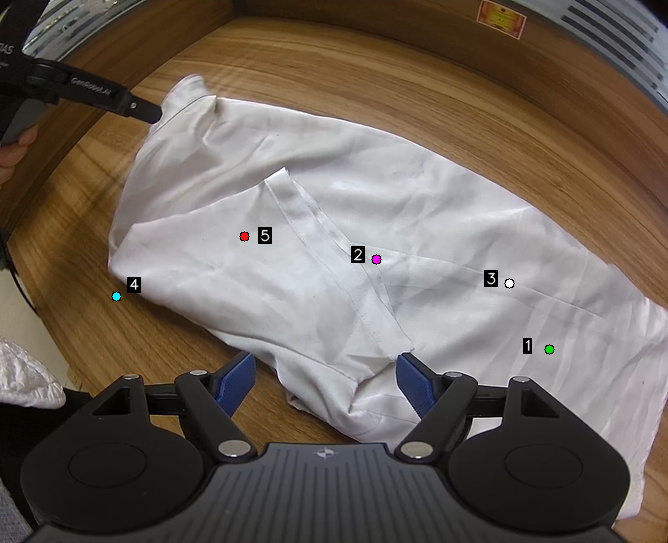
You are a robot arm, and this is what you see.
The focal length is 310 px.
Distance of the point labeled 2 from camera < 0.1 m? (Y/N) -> N
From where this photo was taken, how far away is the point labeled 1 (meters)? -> 0.185 m
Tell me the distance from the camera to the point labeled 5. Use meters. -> 0.227 m
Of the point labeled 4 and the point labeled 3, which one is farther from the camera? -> the point labeled 4
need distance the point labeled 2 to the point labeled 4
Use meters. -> 0.223 m
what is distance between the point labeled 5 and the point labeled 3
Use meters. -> 0.200 m
